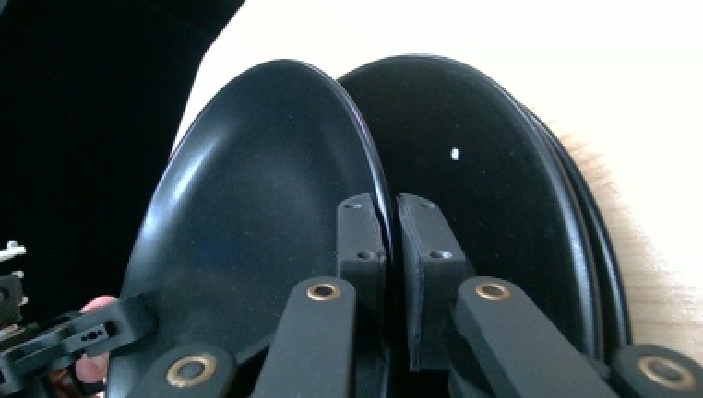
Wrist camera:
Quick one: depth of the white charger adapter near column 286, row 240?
Not found.
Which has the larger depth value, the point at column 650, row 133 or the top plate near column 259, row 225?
The top plate near column 259, row 225.
